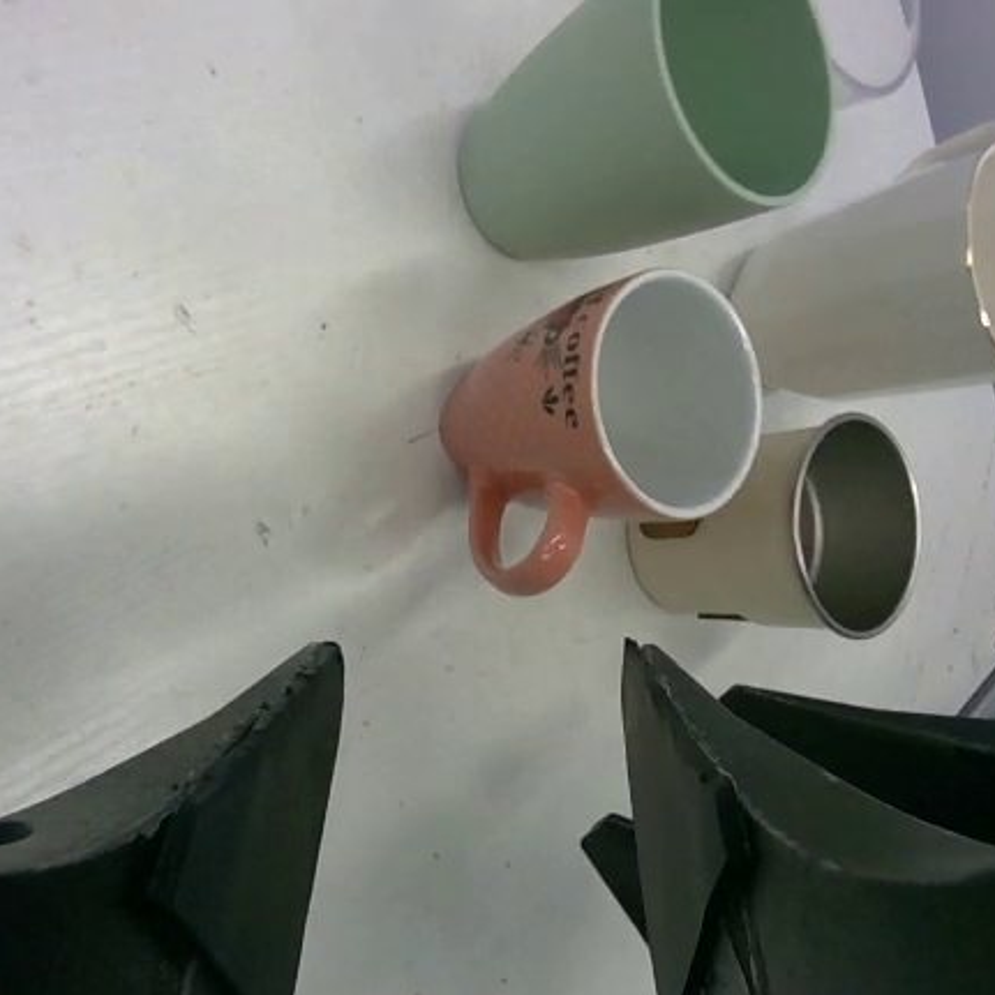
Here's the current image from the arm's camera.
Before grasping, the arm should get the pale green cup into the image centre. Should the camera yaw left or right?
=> Right.
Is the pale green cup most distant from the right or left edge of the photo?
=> Left.
